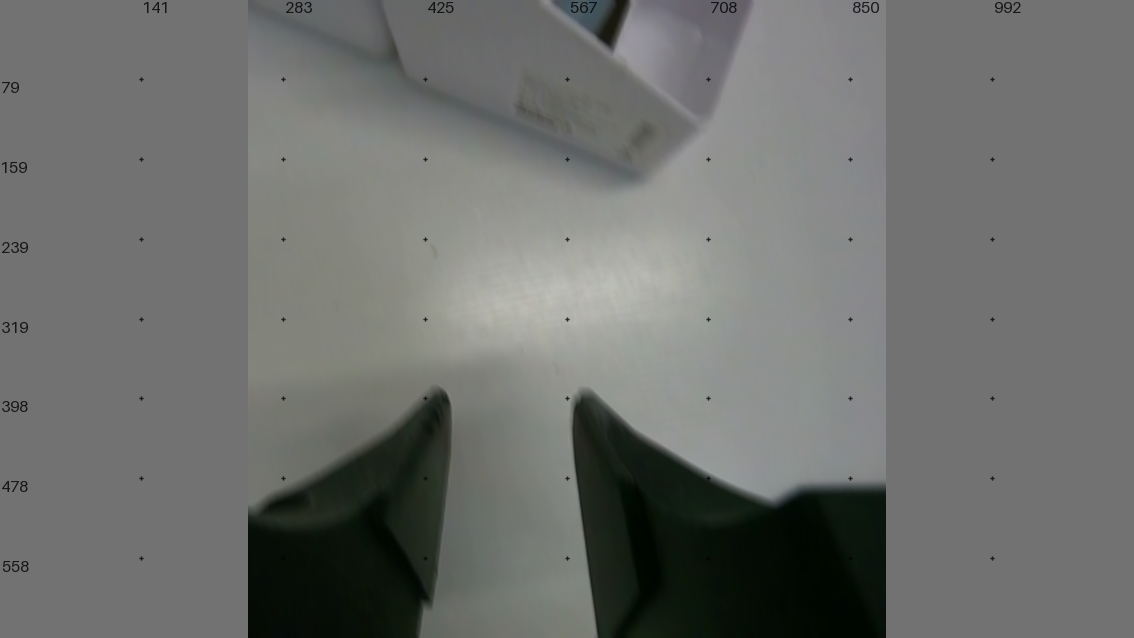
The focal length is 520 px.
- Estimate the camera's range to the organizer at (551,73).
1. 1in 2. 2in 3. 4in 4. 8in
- 4. 8in
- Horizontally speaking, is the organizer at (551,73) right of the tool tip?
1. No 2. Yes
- 2. Yes
